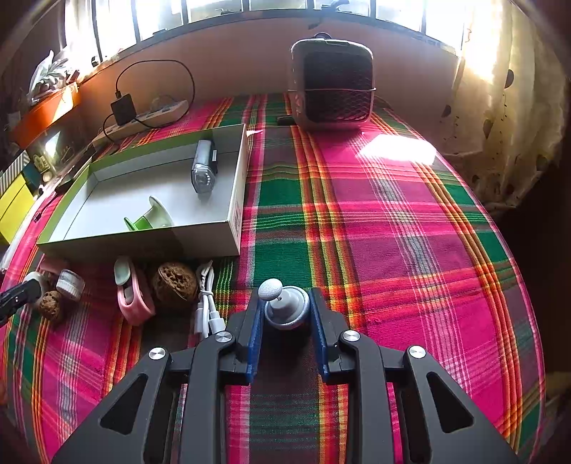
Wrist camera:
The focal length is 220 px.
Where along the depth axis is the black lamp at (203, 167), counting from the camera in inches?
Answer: about 6.9 inches
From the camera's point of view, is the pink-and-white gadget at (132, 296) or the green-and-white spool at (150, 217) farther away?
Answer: the green-and-white spool
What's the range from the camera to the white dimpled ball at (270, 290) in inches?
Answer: about 4.0 inches
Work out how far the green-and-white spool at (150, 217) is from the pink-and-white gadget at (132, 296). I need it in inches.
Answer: about 2.5 inches
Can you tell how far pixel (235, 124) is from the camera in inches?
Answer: about 12.1 inches
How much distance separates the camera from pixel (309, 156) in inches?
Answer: about 9.1 inches
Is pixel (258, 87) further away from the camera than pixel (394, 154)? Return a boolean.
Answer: true
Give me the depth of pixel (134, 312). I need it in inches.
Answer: about 4.2 inches
